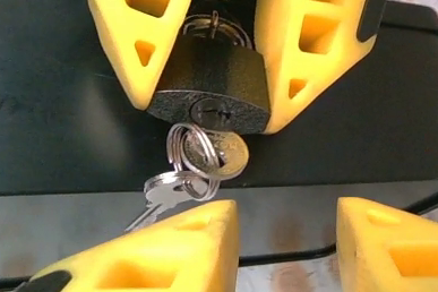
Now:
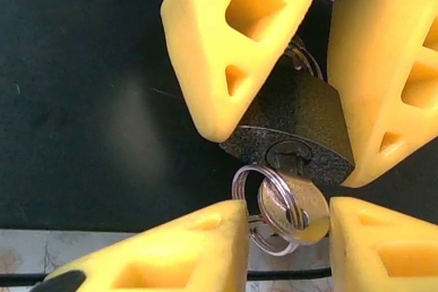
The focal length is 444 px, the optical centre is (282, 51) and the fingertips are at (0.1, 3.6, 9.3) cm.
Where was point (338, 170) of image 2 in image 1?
[257, 118]
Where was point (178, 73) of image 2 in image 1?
[108, 56]
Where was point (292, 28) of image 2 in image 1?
[187, 2]
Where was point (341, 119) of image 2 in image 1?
[261, 77]
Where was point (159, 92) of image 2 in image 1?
[102, 76]
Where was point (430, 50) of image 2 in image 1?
[318, 2]
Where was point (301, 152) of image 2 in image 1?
[222, 108]
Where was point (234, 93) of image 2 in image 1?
[148, 64]
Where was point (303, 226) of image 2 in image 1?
[220, 165]
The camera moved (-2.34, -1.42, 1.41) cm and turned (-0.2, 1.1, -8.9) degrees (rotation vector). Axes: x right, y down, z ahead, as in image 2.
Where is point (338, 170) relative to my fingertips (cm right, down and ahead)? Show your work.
Match in image 1: (257, 118)
Lens distortion: small
Corrected for the turn = (257, 118) rotated by (0.2, -1.1, 8.9) degrees = (239, 111)
Shift in x = 239 - 338 = -99 px
Pixels from centre = 239 - 282 = -43 px
Depth = (focal length * move right - pixels from centre * move ahead) / shift = (444 * (-2.34) - (-43) * 1.41) / (-99) = (-1038.96 - (-60.63)) / (-99) = -978.33 / (-99) = 9.9 cm
Right of the camera = (x - centre x) * depth / focal length = (338 - 282) * 9.9 / 444 = 1.2 cm
Down from the camera = (y - centre y) * depth / focal length = (170 - 51) * 9.9 / 444 = 2.7 cm
From the fingertips = (right, down, depth) - fingertips = (1.2, 2.7, 9.9) - (0.1, 3.6, 9.3) = (1.1, -0.9, 0.6) cm
If I closed now, would that point be between the fingertips? maybe
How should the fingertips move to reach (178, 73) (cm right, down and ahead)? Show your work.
Match in image 1: (108, 56)
Lens distortion: small
Corrected for the turn = (108, 56) rotated by (0.2, -1.1, 8.9) degrees = (100, 27)
Shift in x = 100 - 178 = -78 px
Pixels from centre = 100 - 282 = -182 px
Depth = (focal length * move right - pixels from centre * move ahead) / shift = (444 * (-2.34) - (-182) * 1.41) / (-78) = (-1038.96 - (-256.62)) / (-78) = -782.34 / (-78) = 10.0 cm
Right of the camera = (x - centre x) * depth / focal length = (178 - 282) * 10.0 / 444 = -2.3 cm
Down from the camera = (y - centre y) * depth / focal length = (73 - 51) * 10.0 / 444 = 0.5 cm
From the fingertips = (right, down, depth) - fingertips = (-2.3, 0.5, 10.0) - (0.1, 3.6, 9.3) = (-2.4, -3.1, 0.7) cm
If I closed now, would that point be between the fingertips? no
